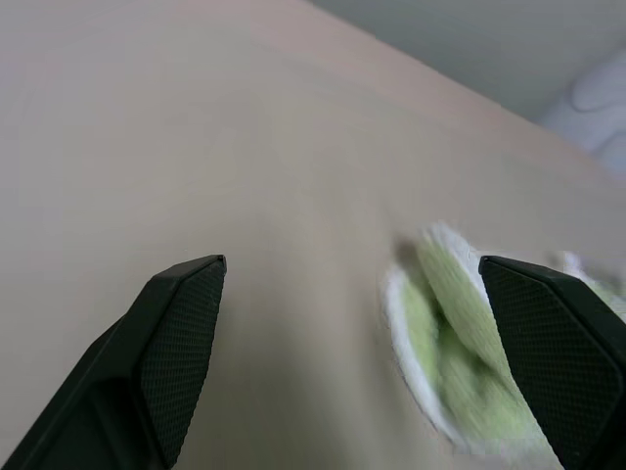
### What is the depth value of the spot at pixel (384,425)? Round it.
6 inches

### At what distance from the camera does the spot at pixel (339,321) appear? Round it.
7 inches

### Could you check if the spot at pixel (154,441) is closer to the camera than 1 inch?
no

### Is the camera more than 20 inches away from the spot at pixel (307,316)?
no

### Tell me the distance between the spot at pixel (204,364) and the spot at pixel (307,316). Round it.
3 inches

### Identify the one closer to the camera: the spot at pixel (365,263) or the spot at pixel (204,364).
the spot at pixel (204,364)

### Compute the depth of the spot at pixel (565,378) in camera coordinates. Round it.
3 inches

